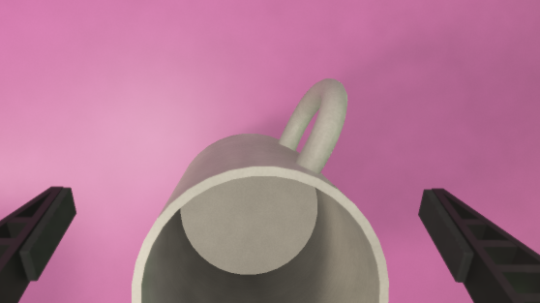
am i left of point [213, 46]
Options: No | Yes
No
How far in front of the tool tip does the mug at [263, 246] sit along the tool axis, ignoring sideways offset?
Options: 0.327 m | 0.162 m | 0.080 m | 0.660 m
0.080 m
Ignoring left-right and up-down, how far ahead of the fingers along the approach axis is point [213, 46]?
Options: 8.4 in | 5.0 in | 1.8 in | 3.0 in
5.0 in
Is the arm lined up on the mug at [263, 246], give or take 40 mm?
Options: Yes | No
No
